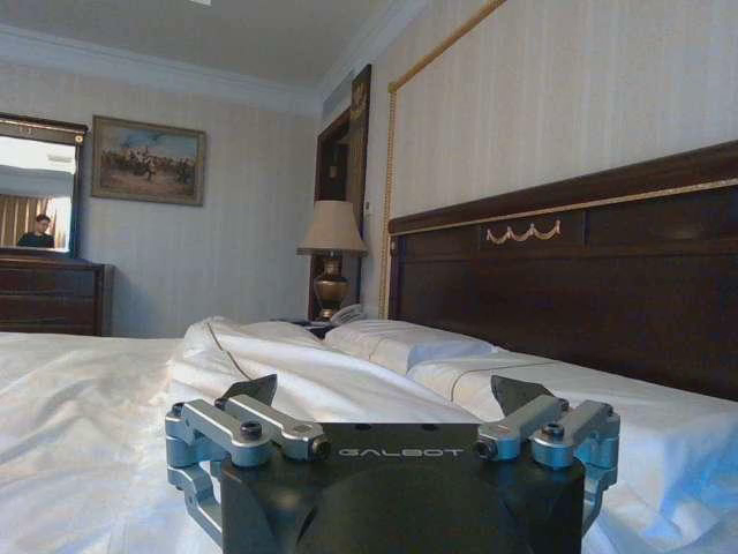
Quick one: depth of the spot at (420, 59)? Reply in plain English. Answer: I'd estimate 7.4 feet.
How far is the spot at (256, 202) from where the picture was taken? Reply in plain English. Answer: 12.3 feet from the camera.
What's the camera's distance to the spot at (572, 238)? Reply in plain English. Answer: It's 4.2 feet away.
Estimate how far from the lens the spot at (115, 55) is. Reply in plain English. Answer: Roughly 10.9 feet from the viewpoint.
